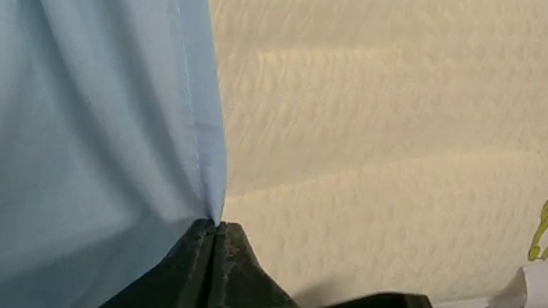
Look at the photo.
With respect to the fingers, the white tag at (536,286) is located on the right.
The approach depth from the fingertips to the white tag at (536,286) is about 0.10 meters.
